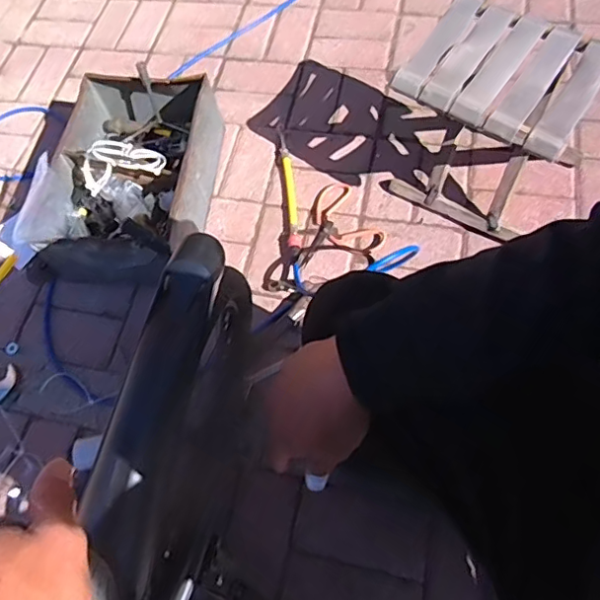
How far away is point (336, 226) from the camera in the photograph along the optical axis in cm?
109.3

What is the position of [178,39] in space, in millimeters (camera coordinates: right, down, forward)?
(-315, -672, 1350)

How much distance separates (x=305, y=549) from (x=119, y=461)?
0.484 metres

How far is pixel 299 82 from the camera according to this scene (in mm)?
1238

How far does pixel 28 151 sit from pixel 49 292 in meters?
0.394

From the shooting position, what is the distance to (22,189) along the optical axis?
3.939ft

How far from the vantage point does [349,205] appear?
111.2 cm

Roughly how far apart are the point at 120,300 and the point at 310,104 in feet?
1.962

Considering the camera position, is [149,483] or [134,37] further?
[134,37]

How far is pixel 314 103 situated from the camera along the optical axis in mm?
1214

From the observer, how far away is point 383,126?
1178mm

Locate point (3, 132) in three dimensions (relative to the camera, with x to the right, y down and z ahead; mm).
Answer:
(-706, -398, 1256)

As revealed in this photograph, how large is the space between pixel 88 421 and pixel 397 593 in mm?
566

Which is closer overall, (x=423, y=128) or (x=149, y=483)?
(x=149, y=483)

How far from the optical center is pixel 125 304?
104.9cm

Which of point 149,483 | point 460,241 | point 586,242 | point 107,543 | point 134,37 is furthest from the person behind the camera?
point 134,37

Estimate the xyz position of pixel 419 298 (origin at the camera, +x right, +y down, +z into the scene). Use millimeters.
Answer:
(93, -3, 434)

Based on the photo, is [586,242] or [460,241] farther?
[460,241]

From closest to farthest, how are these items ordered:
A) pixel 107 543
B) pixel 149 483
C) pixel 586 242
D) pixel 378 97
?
pixel 586 242 < pixel 107 543 < pixel 149 483 < pixel 378 97

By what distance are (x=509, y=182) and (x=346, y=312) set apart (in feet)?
2.172

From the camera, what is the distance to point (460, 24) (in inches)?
35.23

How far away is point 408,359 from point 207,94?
79.6 cm

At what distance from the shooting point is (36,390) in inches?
40.00
